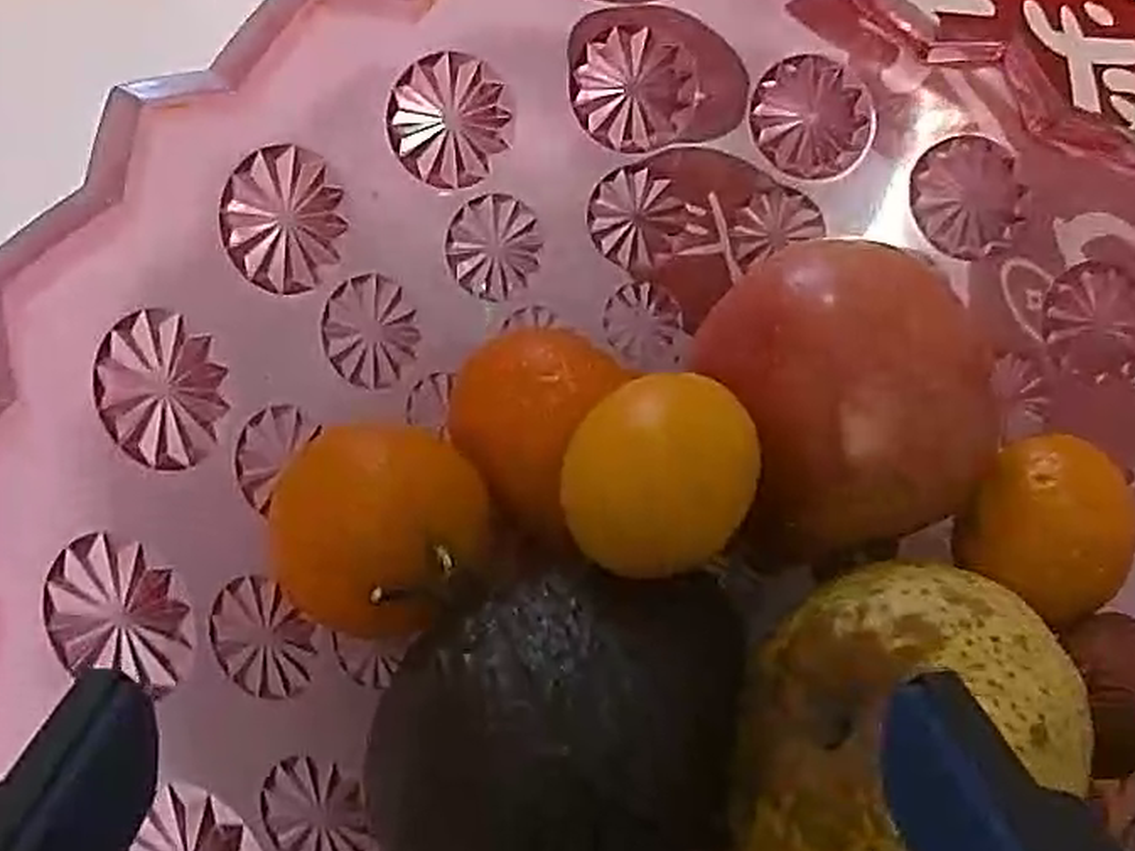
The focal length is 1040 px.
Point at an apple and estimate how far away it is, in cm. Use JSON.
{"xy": [854, 358], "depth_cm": 17.7}
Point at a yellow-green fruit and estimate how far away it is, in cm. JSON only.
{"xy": [817, 838], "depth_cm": 14.9}
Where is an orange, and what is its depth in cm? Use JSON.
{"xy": [1051, 526], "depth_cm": 17.9}
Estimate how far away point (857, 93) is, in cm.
22.7
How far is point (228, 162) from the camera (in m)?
0.191
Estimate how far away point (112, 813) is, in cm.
9.6
